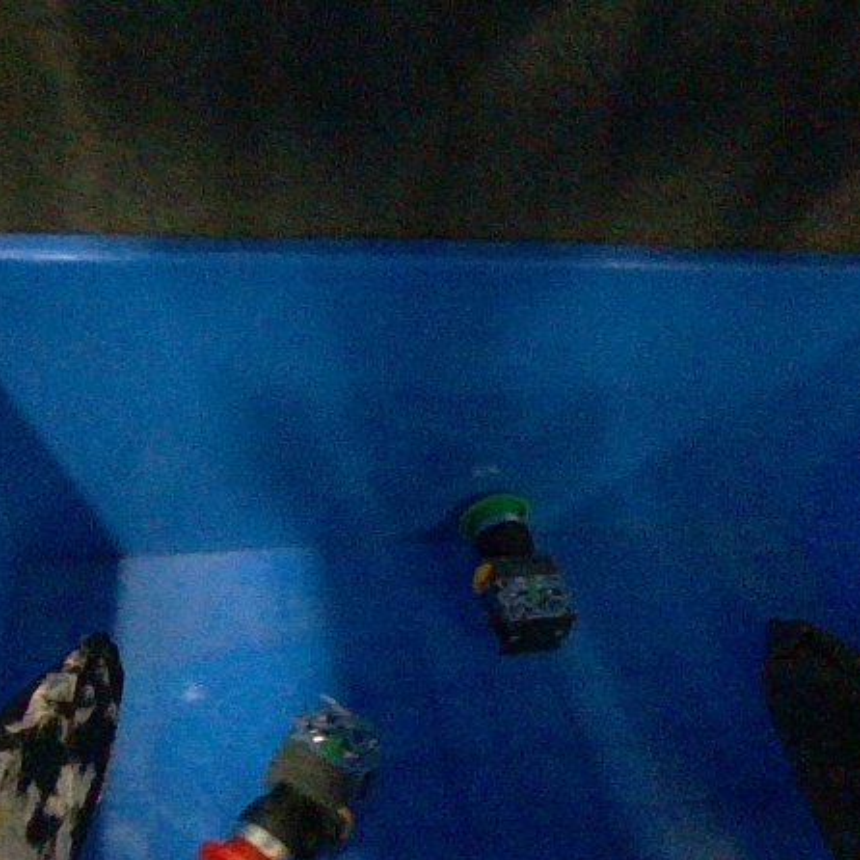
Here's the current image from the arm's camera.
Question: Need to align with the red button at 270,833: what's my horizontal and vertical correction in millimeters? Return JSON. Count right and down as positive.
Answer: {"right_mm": -45, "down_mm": 168}

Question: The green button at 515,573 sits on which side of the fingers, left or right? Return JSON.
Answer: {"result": "right"}

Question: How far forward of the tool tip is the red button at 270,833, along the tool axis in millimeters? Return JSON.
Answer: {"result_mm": 91}

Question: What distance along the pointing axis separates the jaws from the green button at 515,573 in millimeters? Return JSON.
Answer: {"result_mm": 212}

